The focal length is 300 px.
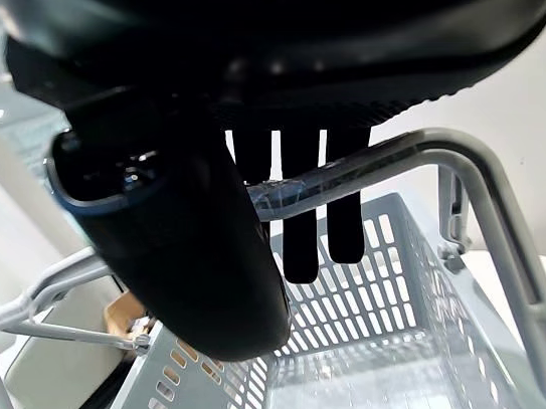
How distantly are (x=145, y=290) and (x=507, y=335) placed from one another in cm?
15.5

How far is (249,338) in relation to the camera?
0.242ft

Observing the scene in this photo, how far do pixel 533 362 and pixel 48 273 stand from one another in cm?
18.8

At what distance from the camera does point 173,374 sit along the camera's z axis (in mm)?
271

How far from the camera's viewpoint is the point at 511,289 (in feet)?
0.30

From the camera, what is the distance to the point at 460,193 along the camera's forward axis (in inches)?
6.07

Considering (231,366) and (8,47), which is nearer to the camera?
(8,47)

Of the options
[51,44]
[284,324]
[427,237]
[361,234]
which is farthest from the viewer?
[427,237]

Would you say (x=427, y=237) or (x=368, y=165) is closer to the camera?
(x=368, y=165)

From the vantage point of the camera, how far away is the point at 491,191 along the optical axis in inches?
3.57

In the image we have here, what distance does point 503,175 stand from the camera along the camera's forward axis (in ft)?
0.30

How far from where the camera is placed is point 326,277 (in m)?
0.36

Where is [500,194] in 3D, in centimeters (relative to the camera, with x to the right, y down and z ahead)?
(6.8, -0.3, 9.0)

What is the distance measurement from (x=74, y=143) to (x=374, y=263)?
33.4 cm

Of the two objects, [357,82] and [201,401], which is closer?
[357,82]

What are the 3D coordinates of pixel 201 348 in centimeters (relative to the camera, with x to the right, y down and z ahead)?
(-1.8, 3.6, 7.4)

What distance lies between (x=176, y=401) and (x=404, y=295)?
0.884 feet

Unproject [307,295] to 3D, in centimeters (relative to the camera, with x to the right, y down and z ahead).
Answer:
(4.3, 11.5, 37.2)

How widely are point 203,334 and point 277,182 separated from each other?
0.158 feet

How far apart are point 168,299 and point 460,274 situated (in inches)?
6.95

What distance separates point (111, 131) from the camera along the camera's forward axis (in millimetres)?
54

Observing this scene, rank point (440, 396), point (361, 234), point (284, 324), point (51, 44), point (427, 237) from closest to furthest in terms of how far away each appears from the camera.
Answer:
point (51, 44) < point (284, 324) < point (361, 234) < point (427, 237) < point (440, 396)

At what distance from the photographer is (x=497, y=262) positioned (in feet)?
0.30
